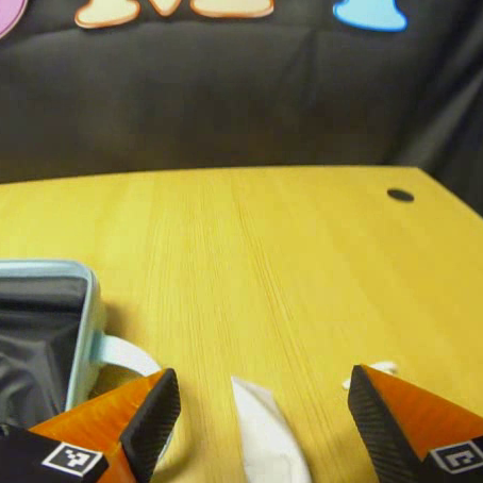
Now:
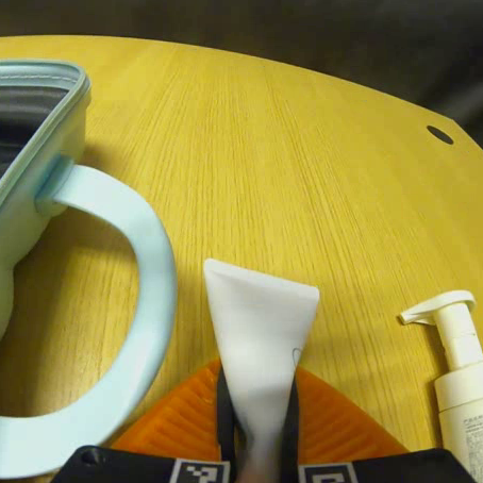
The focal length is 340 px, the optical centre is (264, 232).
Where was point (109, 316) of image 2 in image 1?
hidden
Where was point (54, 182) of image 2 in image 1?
[97, 349]
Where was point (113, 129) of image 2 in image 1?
[121, 288]
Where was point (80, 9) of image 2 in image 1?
[60, 153]
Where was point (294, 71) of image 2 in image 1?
[256, 174]
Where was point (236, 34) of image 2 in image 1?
[199, 149]
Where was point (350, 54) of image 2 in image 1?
[303, 139]
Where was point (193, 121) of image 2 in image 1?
[177, 263]
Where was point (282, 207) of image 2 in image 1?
[251, 326]
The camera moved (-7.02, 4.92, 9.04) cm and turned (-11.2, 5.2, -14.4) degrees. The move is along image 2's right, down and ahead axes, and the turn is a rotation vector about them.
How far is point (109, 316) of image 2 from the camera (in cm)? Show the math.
Same point in image 1: hidden, so can't triangulate
Depth ~ 13.4 cm
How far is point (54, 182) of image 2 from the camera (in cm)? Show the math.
Same point in image 1: (97, 349)
Lens distortion: too large to triangulate
Depth ~ 12.3 cm
